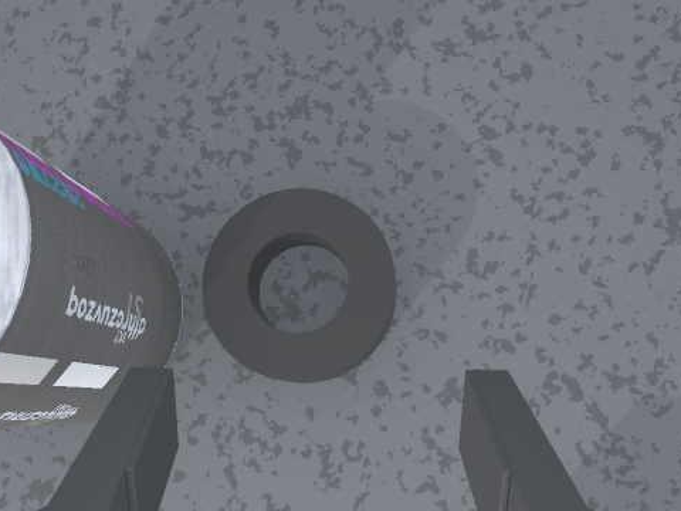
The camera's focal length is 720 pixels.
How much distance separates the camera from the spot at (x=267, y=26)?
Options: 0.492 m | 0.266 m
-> 0.266 m
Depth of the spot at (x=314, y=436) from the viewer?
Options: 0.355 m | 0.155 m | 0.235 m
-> 0.235 m
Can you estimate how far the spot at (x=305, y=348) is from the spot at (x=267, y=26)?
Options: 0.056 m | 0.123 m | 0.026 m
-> 0.123 m
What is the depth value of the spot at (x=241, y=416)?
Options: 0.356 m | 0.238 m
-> 0.238 m
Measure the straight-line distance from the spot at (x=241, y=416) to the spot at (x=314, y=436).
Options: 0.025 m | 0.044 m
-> 0.025 m
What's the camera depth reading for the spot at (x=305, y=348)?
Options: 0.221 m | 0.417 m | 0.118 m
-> 0.221 m
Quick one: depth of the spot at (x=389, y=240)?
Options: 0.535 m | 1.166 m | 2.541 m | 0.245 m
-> 0.245 m
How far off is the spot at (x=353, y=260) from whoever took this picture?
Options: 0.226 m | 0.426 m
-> 0.226 m
